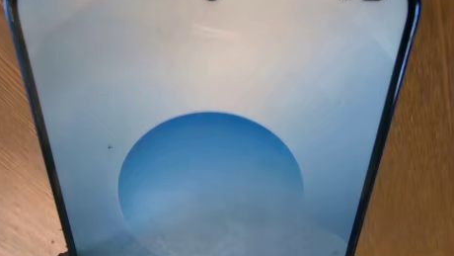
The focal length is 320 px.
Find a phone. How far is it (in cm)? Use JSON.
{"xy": [212, 85], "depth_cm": 6.7}
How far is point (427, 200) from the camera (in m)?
0.21
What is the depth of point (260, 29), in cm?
6.1
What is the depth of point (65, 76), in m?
0.07
